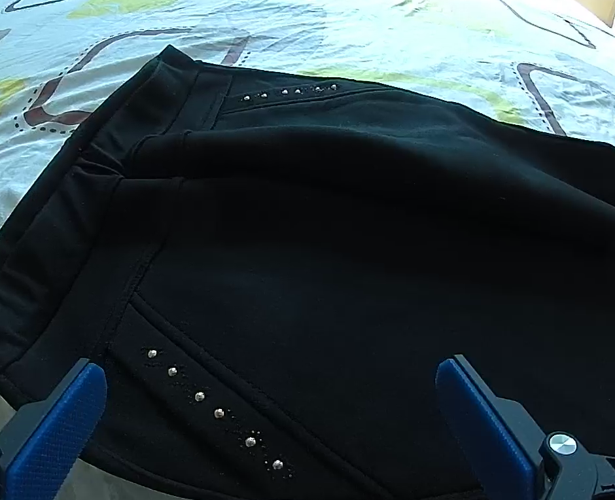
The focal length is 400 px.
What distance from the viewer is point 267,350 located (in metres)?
0.185

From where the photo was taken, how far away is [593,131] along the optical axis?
0.375 m

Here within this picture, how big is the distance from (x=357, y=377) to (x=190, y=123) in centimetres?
22.9

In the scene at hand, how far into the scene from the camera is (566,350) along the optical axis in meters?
0.201

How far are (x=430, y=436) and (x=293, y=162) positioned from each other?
6.82 inches

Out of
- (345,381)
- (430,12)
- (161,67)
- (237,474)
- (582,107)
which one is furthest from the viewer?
(430,12)

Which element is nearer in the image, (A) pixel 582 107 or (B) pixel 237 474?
(B) pixel 237 474

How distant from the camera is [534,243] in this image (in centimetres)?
24.7

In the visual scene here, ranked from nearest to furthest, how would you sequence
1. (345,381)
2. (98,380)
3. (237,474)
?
(98,380)
(237,474)
(345,381)

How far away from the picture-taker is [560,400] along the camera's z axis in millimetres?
181

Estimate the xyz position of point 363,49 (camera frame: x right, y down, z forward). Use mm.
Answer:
(68, -229, 421)

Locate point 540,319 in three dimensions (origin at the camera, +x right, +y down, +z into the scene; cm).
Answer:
(14.2, 4.2, 21.3)

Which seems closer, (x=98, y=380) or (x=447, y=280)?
(x=98, y=380)

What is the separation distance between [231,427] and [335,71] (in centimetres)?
34.4

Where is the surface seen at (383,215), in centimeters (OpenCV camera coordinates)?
(4.7, -2.1, 24.5)

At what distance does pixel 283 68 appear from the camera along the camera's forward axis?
37.8cm

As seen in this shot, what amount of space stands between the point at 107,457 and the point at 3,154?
0.288 m

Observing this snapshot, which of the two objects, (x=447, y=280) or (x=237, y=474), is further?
(x=447, y=280)

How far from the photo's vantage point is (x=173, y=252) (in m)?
0.220

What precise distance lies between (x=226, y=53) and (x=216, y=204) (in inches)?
9.73

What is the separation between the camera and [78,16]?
0.502 metres

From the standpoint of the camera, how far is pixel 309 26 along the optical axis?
458mm

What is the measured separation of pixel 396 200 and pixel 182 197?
13.2cm
